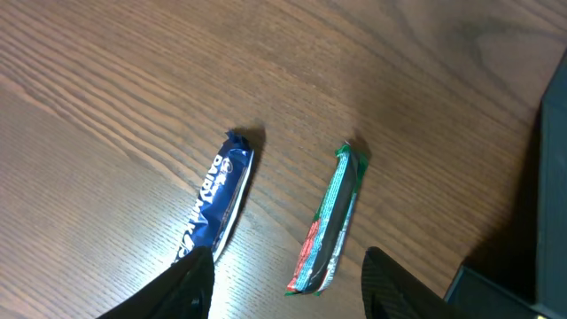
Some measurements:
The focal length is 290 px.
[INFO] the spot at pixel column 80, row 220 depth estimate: 28 centimetres
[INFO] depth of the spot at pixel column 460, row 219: 26 centimetres
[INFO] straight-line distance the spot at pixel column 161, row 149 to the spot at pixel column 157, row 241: 9 centimetres
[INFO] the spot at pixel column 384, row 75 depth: 26 centimetres
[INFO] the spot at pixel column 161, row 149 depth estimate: 28 centimetres
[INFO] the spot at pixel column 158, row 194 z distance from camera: 27 centimetres
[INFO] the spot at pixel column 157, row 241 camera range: 27 centimetres
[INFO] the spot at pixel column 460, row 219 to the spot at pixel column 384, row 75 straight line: 15 centimetres
